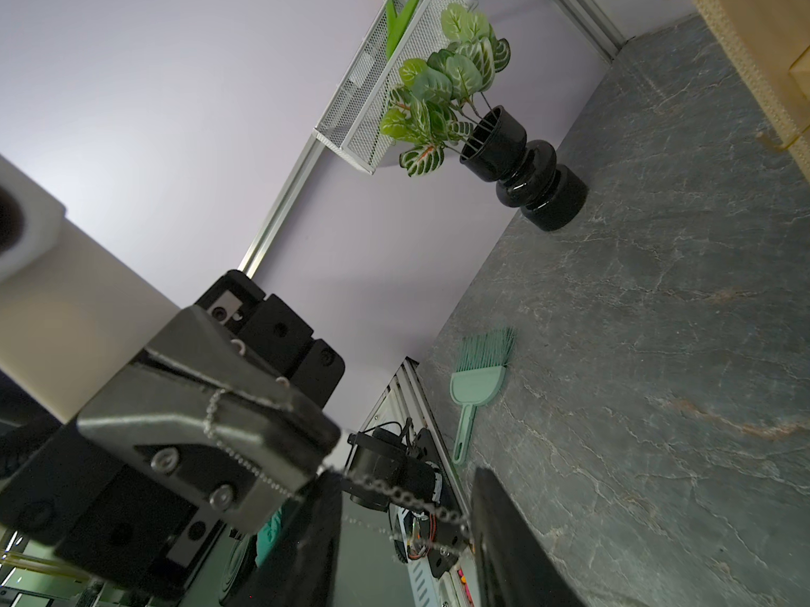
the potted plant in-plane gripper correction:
26 mm right, then 67 mm up
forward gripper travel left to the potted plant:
442 mm
